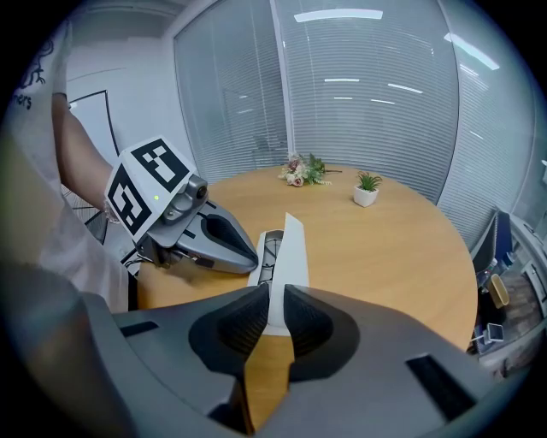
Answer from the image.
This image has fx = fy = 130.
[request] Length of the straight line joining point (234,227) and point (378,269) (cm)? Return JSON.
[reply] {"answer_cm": 24.3}
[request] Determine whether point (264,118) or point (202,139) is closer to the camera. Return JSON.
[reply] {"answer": "point (264,118)"}
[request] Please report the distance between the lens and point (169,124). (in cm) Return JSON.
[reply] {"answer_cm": 97.4}
